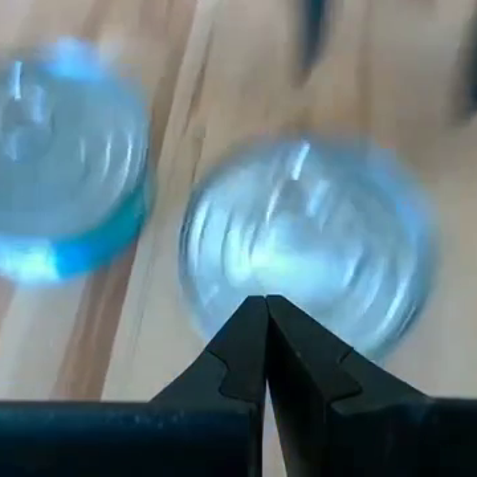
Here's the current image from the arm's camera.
- Compute the distance between the fingertips and the silver-topped tin at pixel [33, 186]. Tell me briefly.
- Distance is 0.098 m.
